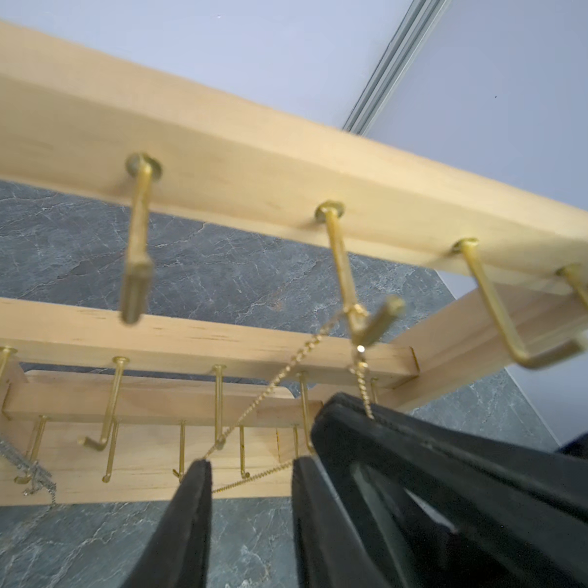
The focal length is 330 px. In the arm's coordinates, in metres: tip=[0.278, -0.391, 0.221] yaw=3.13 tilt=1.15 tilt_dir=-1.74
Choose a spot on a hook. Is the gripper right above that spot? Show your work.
Hook: pixel (341, 265)
Going straight down, the gripper lands at: (156, 527)
Gap right in the picture: about 0.000 m
Gap up in the picture: about 0.026 m
Picture right, in the arm's axes = (cos(yaw), sin(yaw)) = (cos(3.13), sin(3.13)) = (-1.000, 0.012)
Picture up, in the arm's axes = (-sin(yaw), cos(yaw)) = (-0.012, -1.000)
Move = gap right * picture right + gap up * picture up = 0.000 * (-1.000, 0.012) + 0.026 * (-0.012, -1.000) = (0.000, -0.026) m
Goal = tip + move = (0.278, -0.391) + (0.000, -0.026) = (0.278, -0.417) m
Distance to move = sqrt(0.000^2 + (-0.026)^2) = 0.026 m
Lined up (within 0.02 m)? 0.026 >= 0.02, so no
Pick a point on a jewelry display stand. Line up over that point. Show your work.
Jewelry display stand: pixel (230, 168)
Going straight down, the gripper lands at: (156, 527)
Gap right in the picture: about -0.024 m (as if seen from straight overhead; perspective puts the point's pixel right of the landing spot)
Gap up in the picture: about 0.042 m
Picture right, in the arm's axes = (cos(yaw), sin(yaw)) = (cos(3.13), sin(3.13)) = (-1.000, 0.012)
Picture up, in the arm's axes = (-sin(yaw), cos(yaw)) = (-0.012, -1.000)
Move = gap right * picture right + gap up * picture up = -0.024 * (-1.000, 0.012) + 0.042 * (-0.012, -1.000) = (0.023, -0.042) m
Goal = tip + move = (0.278, -0.391) + (0.023, -0.042) = (0.301, -0.433) m
Distance to move = sqrt(0.023^2 + (-0.042)^2) = 0.048 m
Lined up to begin with (within 0.02 m)? 0.048 >= 0.02, so no
